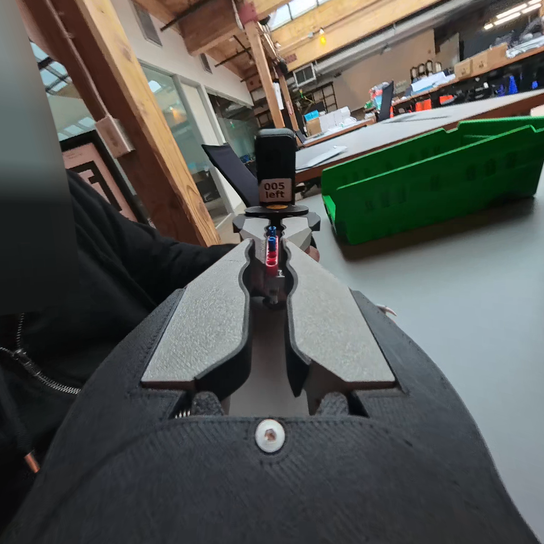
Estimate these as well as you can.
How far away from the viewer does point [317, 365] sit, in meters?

~0.069 meters

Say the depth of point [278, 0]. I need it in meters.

~3.869 meters

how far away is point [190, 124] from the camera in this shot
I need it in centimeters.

~422.8 centimeters

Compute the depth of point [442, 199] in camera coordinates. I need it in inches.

~14.5 inches

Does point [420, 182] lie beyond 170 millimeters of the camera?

Yes

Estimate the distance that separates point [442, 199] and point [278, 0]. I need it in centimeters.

~551.9 centimeters

